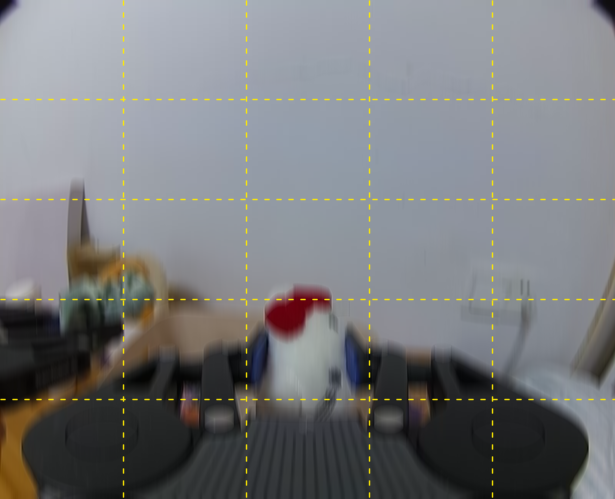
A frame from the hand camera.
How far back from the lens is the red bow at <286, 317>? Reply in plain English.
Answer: Looks like 132 mm.
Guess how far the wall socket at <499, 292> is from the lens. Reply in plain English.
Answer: About 419 mm from the camera.
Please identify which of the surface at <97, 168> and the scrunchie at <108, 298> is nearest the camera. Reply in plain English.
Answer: I'd say the scrunchie at <108, 298>.
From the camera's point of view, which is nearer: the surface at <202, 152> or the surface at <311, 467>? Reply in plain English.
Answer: The surface at <311, 467> is nearer.
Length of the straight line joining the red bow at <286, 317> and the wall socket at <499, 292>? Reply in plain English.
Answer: It's about 451 mm.
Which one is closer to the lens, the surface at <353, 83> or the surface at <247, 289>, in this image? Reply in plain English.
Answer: Should be the surface at <353, 83>.
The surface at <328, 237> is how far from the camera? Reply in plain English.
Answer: 446 mm or so.
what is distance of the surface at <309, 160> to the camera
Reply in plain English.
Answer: Somewhere near 406 mm.
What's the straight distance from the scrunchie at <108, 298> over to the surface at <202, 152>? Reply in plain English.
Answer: Looks like 327 mm.
